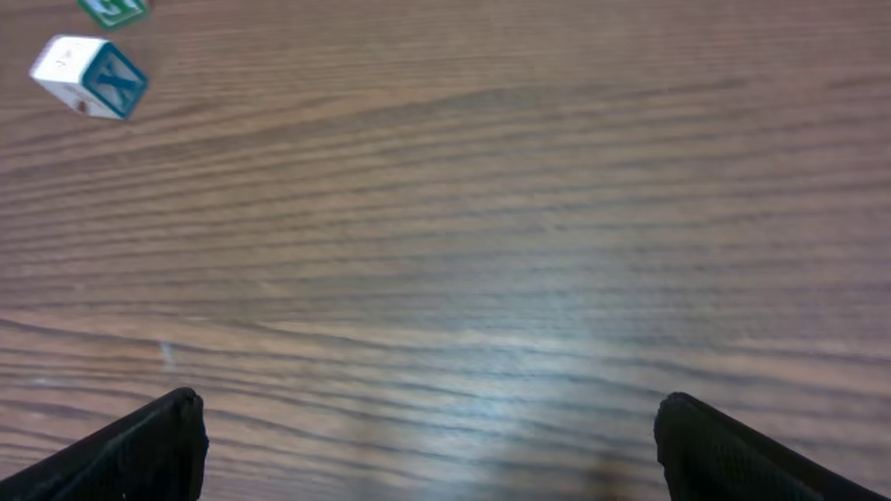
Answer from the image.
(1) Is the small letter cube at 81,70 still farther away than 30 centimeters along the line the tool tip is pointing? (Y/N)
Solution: N
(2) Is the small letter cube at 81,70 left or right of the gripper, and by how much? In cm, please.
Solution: About 18.1 centimeters to the left.
